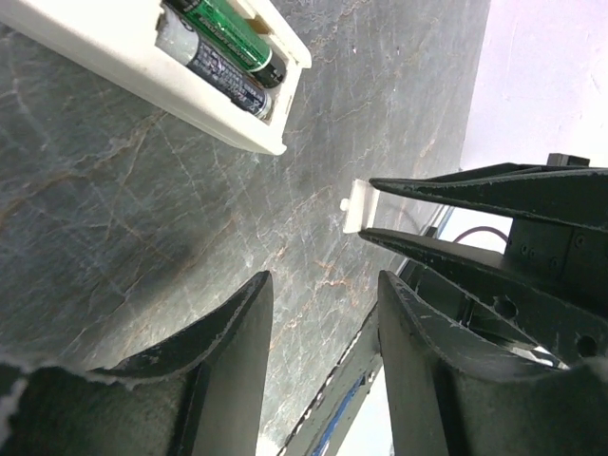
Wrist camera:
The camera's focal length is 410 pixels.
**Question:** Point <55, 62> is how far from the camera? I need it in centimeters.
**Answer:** Point <55, 62> sits about 8.6 centimeters away.

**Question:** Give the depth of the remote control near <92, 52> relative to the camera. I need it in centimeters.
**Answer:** Looks like 7.6 centimeters.

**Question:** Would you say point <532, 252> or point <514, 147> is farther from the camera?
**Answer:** Point <514, 147> lies farther out.

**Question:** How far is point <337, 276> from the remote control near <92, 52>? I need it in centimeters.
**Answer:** It comes to 21.2 centimeters.

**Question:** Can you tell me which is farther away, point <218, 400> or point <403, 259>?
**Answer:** It would be point <403, 259>.

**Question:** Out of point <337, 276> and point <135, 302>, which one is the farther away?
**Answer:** The more distant is point <337, 276>.

